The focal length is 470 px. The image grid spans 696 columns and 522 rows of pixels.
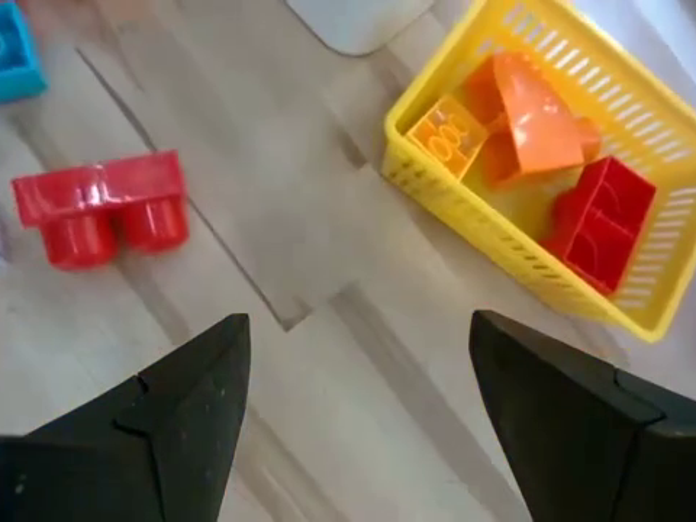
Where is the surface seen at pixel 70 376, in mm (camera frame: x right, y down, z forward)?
(-120, 50, 198)

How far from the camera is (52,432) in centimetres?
5.6

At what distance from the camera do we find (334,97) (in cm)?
24.8

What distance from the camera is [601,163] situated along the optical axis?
0.24 meters

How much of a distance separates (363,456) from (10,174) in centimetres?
20.6

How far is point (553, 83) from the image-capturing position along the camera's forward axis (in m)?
0.25

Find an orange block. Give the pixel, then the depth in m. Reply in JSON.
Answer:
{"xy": [447, 141], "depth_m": 0.230}

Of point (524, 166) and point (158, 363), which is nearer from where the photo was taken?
point (158, 363)

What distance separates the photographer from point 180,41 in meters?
0.23

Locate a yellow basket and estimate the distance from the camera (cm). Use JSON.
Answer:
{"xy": [525, 268], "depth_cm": 23.3}

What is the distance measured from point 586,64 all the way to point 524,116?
0.134ft

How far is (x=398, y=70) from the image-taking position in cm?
26.0

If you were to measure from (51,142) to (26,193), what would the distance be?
0.151ft

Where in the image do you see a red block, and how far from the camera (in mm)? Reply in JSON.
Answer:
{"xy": [603, 218], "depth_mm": 227}

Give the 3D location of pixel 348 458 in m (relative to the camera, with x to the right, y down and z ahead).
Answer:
(0.000, 0.094, 0.225)

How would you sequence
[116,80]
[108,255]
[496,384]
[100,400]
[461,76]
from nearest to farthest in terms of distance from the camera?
1. [100,400]
2. [496,384]
3. [108,255]
4. [116,80]
5. [461,76]

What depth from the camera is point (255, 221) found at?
0.23 m

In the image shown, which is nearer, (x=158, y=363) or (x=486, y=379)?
(x=158, y=363)

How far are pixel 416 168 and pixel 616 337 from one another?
0.16 metres

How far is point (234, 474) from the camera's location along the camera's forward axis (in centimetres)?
21.1
